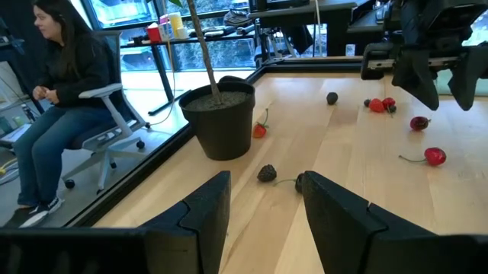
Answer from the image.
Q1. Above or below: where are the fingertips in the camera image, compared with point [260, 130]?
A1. below

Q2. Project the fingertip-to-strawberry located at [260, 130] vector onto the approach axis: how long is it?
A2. approx. 32 centimetres

